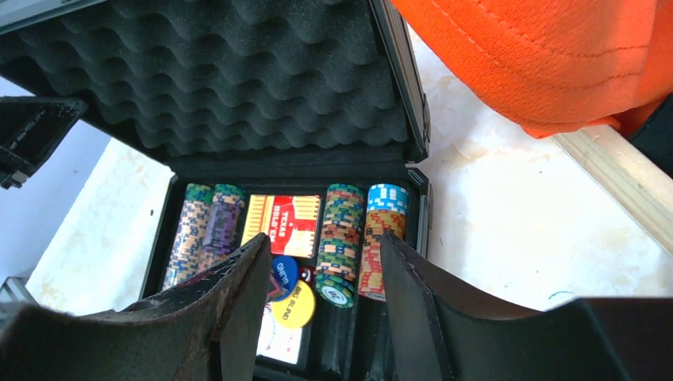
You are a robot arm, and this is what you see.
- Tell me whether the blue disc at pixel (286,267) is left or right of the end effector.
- Left.
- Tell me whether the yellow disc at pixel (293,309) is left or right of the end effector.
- Left.
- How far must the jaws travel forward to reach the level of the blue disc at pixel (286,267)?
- 8.8 centimeters.
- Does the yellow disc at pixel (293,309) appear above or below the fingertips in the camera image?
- Below.
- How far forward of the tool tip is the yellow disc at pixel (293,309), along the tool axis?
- 4.9 centimeters.
